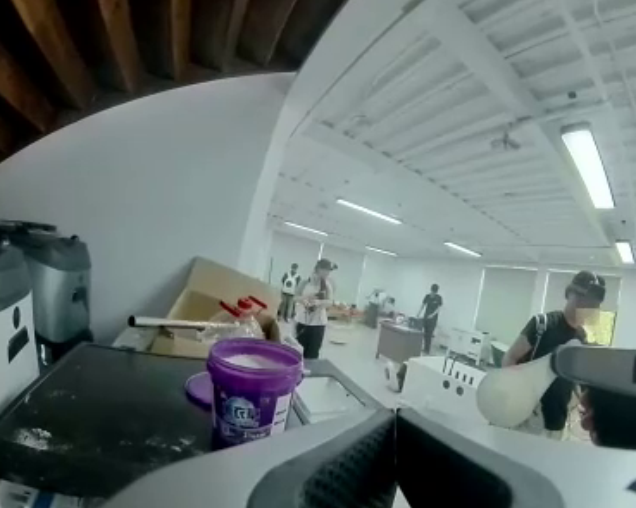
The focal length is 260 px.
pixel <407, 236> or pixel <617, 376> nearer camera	pixel <617, 376>
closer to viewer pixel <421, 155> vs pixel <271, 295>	pixel <271, 295>
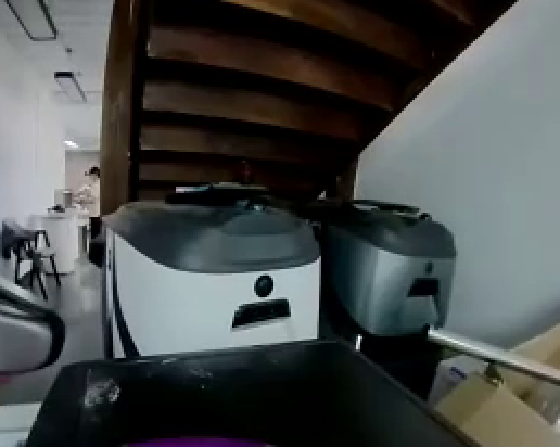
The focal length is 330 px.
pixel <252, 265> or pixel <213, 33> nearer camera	pixel <252, 265>
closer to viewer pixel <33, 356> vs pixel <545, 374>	pixel <33, 356>
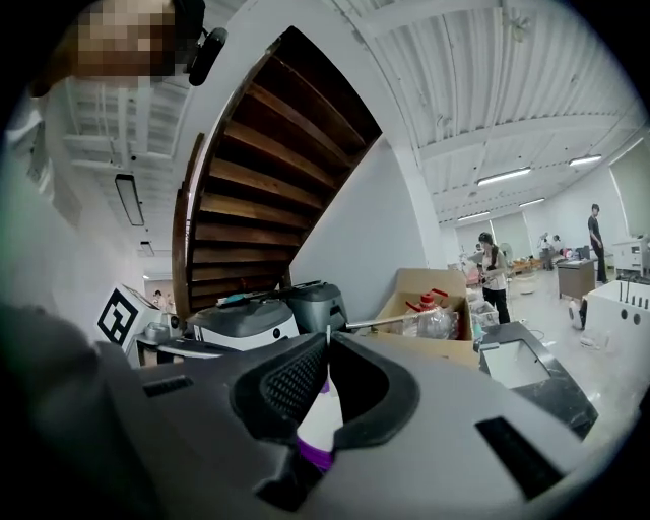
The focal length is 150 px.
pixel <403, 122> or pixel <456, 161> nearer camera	pixel <403, 122>
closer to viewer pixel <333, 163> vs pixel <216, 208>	pixel <216, 208>
